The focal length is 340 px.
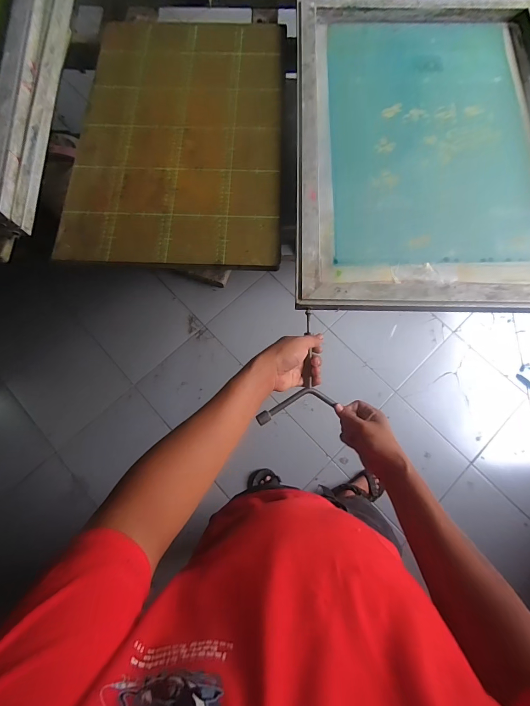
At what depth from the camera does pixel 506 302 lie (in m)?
0.522

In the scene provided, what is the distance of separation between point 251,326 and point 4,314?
1.039 m

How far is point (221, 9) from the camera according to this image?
75.3 cm

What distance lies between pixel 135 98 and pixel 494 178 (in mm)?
703

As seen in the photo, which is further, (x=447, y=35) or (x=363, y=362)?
(x=363, y=362)

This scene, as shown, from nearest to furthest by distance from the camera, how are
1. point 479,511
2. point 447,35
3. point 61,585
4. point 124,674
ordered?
point 124,674, point 61,585, point 447,35, point 479,511

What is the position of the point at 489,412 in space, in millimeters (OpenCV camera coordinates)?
(950, 253, 1416)

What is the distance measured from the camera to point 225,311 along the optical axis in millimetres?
1532

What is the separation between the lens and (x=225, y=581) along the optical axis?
0.946 ft

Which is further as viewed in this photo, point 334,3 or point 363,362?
point 363,362

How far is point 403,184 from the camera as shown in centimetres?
61.6

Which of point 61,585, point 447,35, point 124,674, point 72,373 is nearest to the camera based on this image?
point 124,674

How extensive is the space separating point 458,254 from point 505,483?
3.872ft

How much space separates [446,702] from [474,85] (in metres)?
0.930

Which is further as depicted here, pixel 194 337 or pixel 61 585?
pixel 194 337

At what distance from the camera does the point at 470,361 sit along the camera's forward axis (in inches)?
58.04

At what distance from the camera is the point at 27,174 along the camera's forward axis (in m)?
0.569

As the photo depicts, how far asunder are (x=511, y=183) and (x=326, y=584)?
28.67 inches

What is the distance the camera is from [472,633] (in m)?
0.338

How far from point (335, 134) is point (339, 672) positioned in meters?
0.764

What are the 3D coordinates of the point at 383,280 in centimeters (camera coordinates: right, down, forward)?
(20.2, -12.3, 56.9)

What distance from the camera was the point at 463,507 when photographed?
130.0 cm

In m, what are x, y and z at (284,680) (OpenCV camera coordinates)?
(0.011, 0.188, 0.192)
